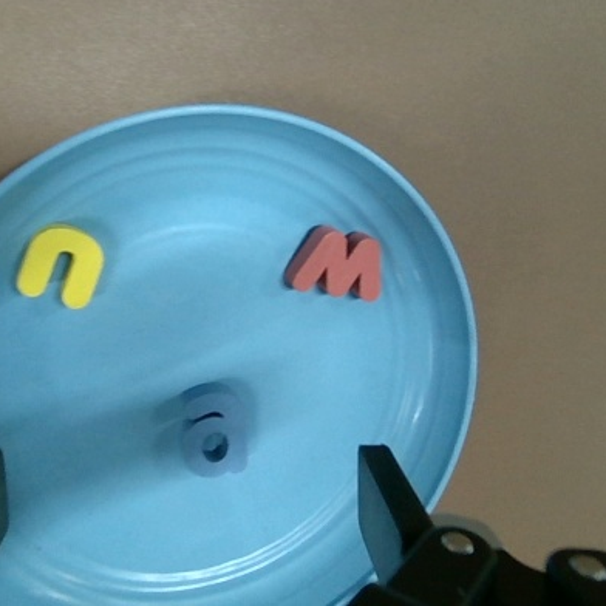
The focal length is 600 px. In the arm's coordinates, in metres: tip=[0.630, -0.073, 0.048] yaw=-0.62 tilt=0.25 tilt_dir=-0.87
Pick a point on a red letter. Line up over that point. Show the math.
Red letter: pixel (334, 258)
Spot straight below the gripper: (157, 383)
Offset right in the picture ≈ 0.063 m
Offset up in the picture ≈ 0.043 m
Picture right, in the arm's axes = (cos(yaw), sin(yaw)) = (cos(-0.62), sin(-0.62)) = (0.814, -0.581)
Picture up, in the arm's axes = (-sin(yaw), cos(yaw)) = (0.581, 0.814)
Move = offset right * picture right + offset up * picture up = 0.063 * (0.814, -0.581) + 0.043 * (0.581, 0.814) = (0.076, -0.002) m
Goal = tip + move = (0.630, -0.073) + (0.076, -0.002) = (0.706, -0.075) m
Distance to move = sqrt(0.076^2 + (-0.002)^2) = 0.076 m
Already lined up (within 0.02 m)? 0.076 >= 0.02, so no
